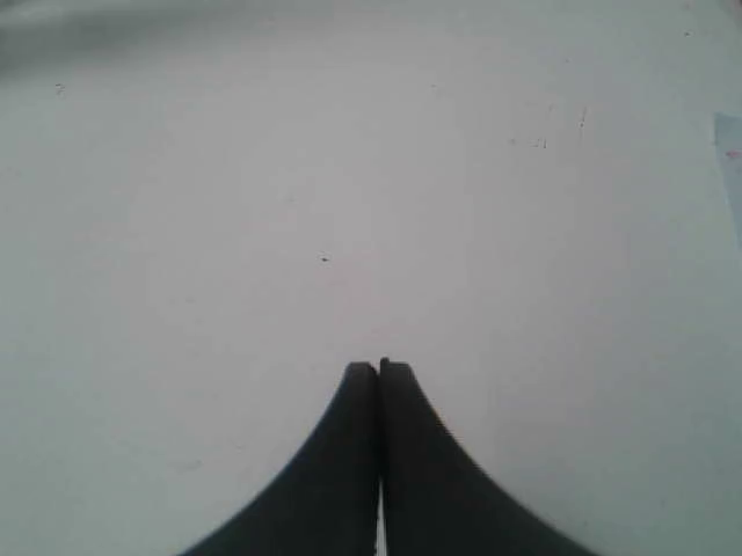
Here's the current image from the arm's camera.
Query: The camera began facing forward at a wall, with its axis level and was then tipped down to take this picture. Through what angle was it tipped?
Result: 51°.
